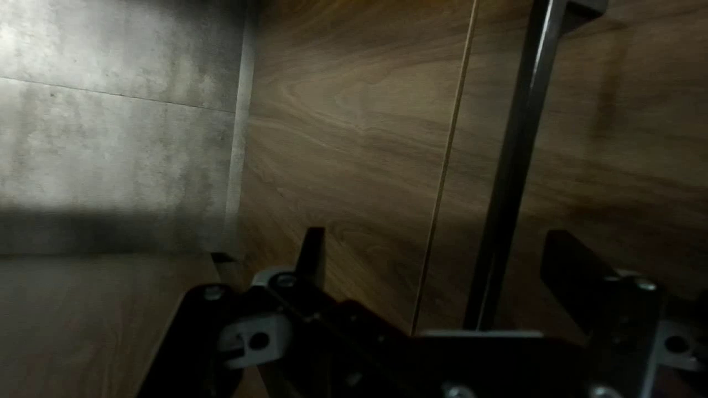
If I drew a straight line from the spot at 375,33 to the door panel at 343,138, how long would it be?

10.1 cm

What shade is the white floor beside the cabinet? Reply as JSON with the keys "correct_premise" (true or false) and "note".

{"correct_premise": false, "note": "The floor-like surface beside the wooden panels is a mottled grey, not white."}

Okay, the spot at 576,51 versus the door panel at 343,138: which one's closer to the camera?

the spot at 576,51

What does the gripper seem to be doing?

Probably reaching for a handle to open or close a cabinet.

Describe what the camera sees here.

A dim close-up shows brown wood-grain panels with a thin seam between them and a long dark bar handle. Mottled grey tile-like surfaces are at the upper left. The black jaws of a gripper reach in from the bottom edge, on either side of the handle.

